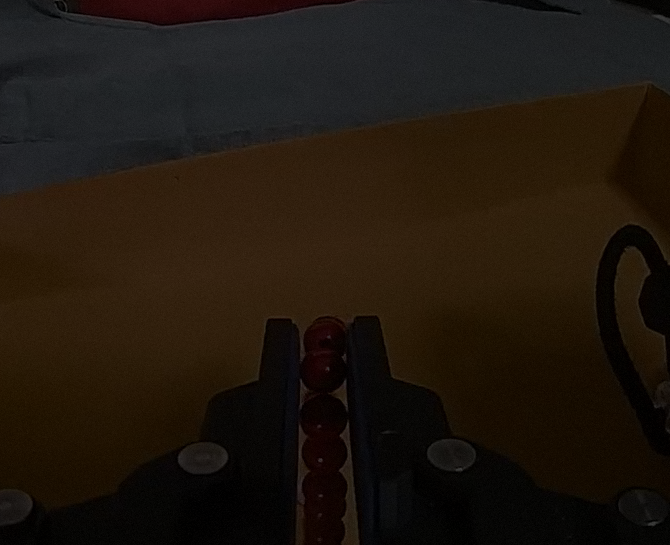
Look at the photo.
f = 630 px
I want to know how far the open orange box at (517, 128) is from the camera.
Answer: About 0.280 m
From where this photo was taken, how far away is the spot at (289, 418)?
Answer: About 0.098 m
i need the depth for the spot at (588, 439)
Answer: About 0.214 m
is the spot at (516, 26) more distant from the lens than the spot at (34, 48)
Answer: Yep
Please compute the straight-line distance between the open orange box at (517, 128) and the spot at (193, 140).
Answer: About 0.199 m
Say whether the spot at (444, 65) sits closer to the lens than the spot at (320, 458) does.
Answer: Nope
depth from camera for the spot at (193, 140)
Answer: About 0.375 m
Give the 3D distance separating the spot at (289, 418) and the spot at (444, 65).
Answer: About 0.395 m
